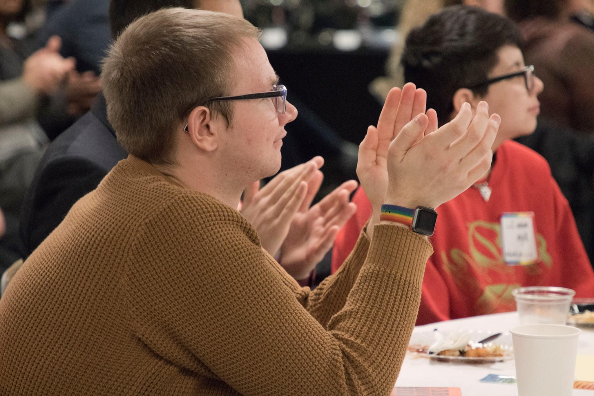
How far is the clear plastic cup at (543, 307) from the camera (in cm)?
270.0
